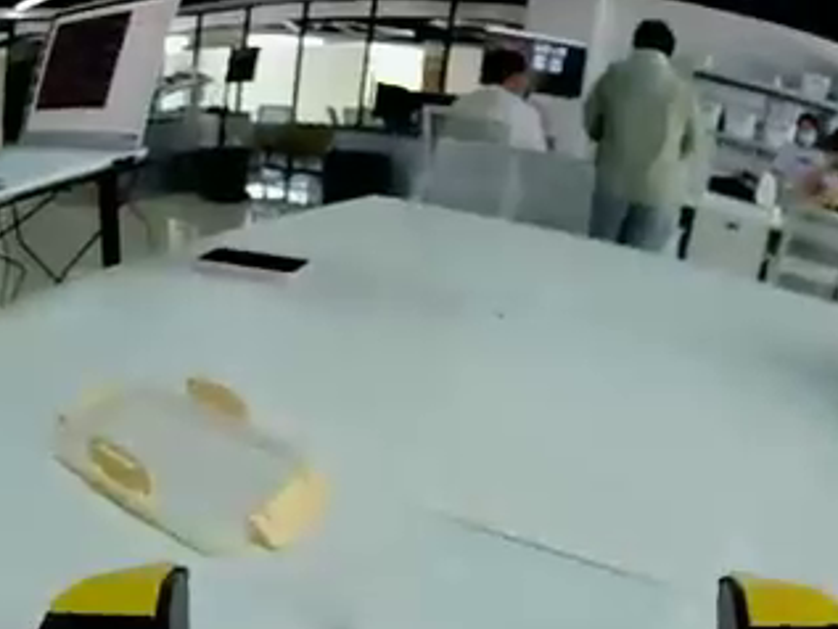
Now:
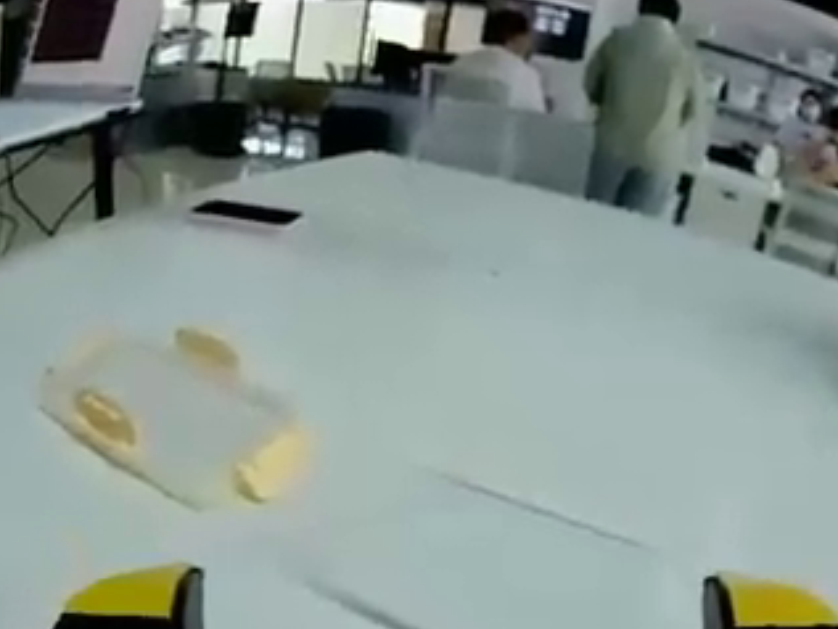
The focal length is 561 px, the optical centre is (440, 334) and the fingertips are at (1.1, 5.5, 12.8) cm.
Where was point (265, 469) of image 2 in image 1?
[278, 517]
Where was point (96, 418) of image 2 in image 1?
[111, 467]
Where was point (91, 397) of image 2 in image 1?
[104, 446]
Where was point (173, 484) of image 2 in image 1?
[186, 532]
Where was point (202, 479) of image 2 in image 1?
[215, 527]
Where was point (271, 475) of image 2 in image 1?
[284, 522]
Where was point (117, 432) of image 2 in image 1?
[133, 481]
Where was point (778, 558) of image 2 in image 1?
[790, 569]
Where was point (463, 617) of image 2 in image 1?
out of view
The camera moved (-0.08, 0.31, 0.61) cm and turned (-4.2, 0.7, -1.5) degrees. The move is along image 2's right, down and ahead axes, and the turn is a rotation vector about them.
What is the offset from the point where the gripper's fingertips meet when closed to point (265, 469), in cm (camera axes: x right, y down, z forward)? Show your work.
Same point in image 1: (278, 517)
Lens distortion: small
Without the rotation = (278, 517) rotated by (4.2, -0.7, 1.5) degrees = (270, 469)
Shift in x = 270 - 265 = 5 px, too small to triangulate
Depth: about 29.5 cm
Right of the camera: about -9.8 cm
Down from the camera: about 7.5 cm
From the fingertips = (right, down, depth) - fingertips = (-9.8, 7.5, 29.5) - (1.1, 5.5, 12.8) = (-10.9, 2.0, 16.7) cm
Between the fingers? no
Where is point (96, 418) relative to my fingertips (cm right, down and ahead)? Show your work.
Same point in image 1: (111, 467)
Lens distortion: too large to triangulate
Depth: about 28.1 cm
Right of the camera: about -20.2 cm
Down from the camera: about 5.0 cm
From the fingertips = (right, down, depth) - fingertips = (-20.2, 5.0, 28.1) - (1.1, 5.5, 12.8) = (-21.3, -0.5, 15.3) cm
Between the fingers? no
